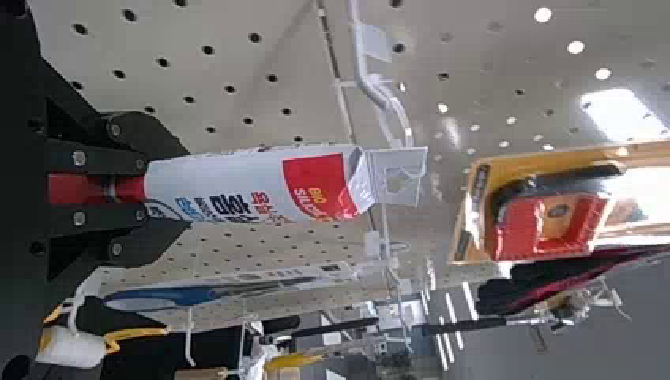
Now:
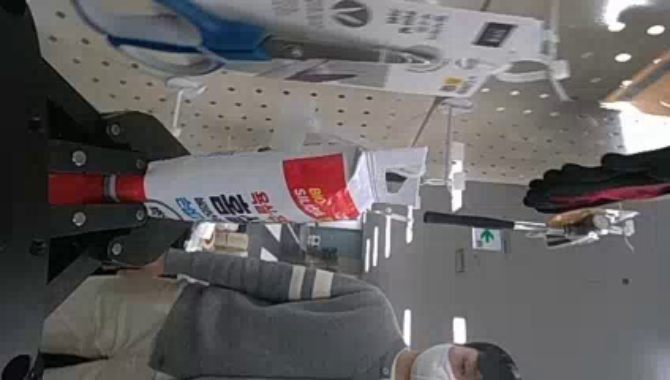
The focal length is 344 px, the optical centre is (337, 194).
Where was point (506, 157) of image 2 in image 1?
[473, 263]
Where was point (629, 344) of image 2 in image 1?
out of view
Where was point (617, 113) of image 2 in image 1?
hidden
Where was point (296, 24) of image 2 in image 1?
[228, 282]
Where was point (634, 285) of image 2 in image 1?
out of view
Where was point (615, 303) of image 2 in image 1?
out of view
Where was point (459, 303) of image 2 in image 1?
out of view
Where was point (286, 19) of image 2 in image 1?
[222, 282]
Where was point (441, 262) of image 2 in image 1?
[521, 341]
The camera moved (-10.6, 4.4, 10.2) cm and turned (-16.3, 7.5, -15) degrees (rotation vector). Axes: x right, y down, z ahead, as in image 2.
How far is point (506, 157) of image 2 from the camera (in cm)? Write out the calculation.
In image 1: (473, 263)
Lens distortion: small
Corrected for the turn = (473, 263) rotated by (16.3, -7.5, 15) degrees = (412, 189)
Shift in x = 412 - 506 = -94 px
Pixels from centre = 412 - 337 = 75 px
Depth = (focal length * move right - pixels from centre * move ahead) / shift = (344 * (-10.6) - 75 * 10.2) / (-94) = (-3646.4 - 765) / (-94) = -4411.4 / (-94) = 46.9 cm
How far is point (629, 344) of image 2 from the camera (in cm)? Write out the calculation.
In image 1: out of view, so can't triangulate
Estimated depth ~ 204.1 cm
